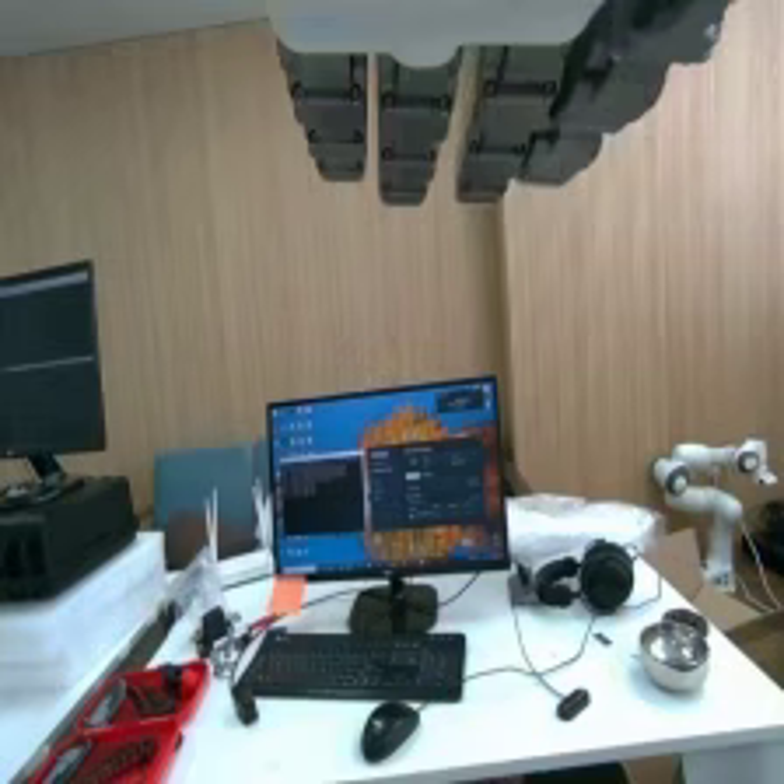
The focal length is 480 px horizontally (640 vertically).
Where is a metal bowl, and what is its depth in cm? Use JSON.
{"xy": [677, 656], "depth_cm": 80.3}
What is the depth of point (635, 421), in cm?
256.9
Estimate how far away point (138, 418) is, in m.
2.79
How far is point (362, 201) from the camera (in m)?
2.73
